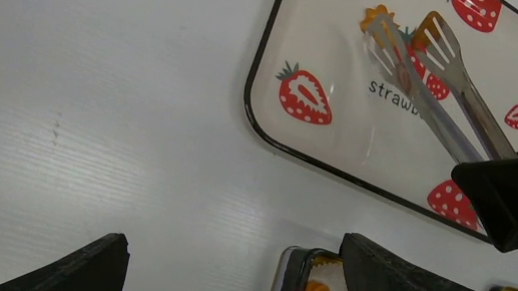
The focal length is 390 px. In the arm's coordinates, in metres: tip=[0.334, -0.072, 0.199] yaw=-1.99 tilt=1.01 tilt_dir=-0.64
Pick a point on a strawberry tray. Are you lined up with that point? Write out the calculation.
Strawberry tray: at (327, 32)
Going straight down, the gripper lands at: (168, 236)
Error right in the picture ~ 0.148 m
Error up in the picture ~ 0.194 m
Picture right, in the arm's axes = (cos(yaw), sin(yaw)) = (cos(-1.99), sin(-1.99)) = (-0.407, -0.913)
Picture up, in the arm's axes = (-sin(yaw), cos(yaw)) = (0.913, -0.407)
Move = error right * picture right + error up * picture up = 0.148 * (-0.407, -0.913) + 0.194 * (0.913, -0.407) = (0.117, -0.214) m
New position = tip + move = (0.334, -0.072) + (0.117, -0.214) = (0.451, -0.286) m
Length of the move = sqrt(0.117**2 + (-0.214)**2) = 0.244 m
Lined up (within 0.02 m)? 0.244 >= 0.02, so no
